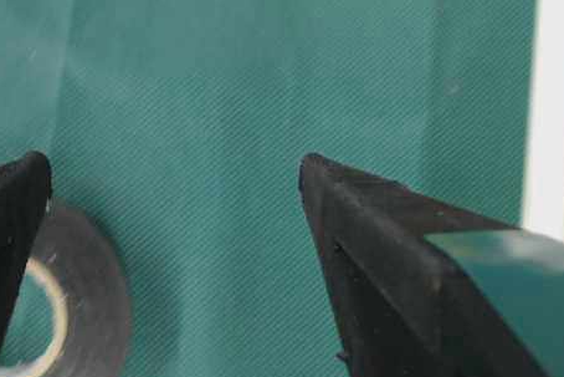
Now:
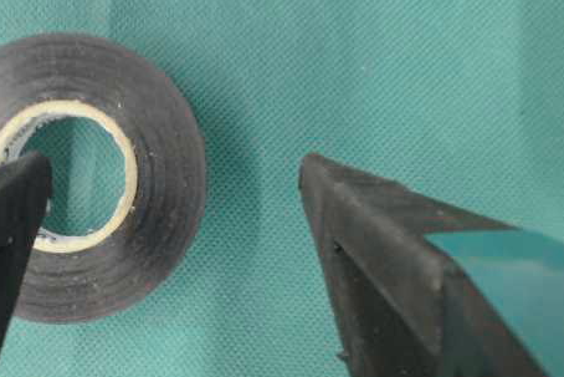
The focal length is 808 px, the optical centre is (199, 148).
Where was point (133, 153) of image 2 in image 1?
[65, 302]
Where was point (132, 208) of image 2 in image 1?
[59, 357]
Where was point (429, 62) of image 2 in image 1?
hidden
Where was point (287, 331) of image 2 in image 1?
out of view
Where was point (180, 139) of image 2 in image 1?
[109, 293]
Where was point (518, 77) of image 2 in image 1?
hidden
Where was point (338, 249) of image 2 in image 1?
on the gripper
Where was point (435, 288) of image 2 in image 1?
on the gripper
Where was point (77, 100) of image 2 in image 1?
hidden
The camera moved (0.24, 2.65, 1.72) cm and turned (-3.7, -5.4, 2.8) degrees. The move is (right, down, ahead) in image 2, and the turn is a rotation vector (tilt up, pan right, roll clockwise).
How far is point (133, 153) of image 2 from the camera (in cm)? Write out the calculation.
Same point in image 1: (65, 302)
Lens distortion: small
Without the rotation = (65, 302) rotated by (3.7, 5.4, -2.8) degrees = (149, 252)
Disparity in y = 252 − 153 = 99 px
Pixels from centre = 252 − 148 = 104 px
Depth = (focal length × move down − pixels from centre × move ahead) / disparity = (808 × 2.65 − 104 × 1.72) / 99 = (2141.2 − 178.88) / 99 = 1962.32 / 99 = 19.8 cm
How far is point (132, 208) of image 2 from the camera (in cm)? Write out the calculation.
Same point in image 1: (59, 357)
Lens distortion: small
Without the rotation = (59, 357) rotated by (3.7, 5.4, -2.8) degrees = (147, 305)
Disparity in y = 305 − 208 = 97 px
Pixels from centre = 305 − 148 = 157 px
Depth = (focal length × move down − pixels from centre × move ahead) / disparity = (808 × 2.65 − 157 × 1.72) / 97 = (2141.2 − 270.04) / 97 = 1871.16 / 97 = 19.3 cm
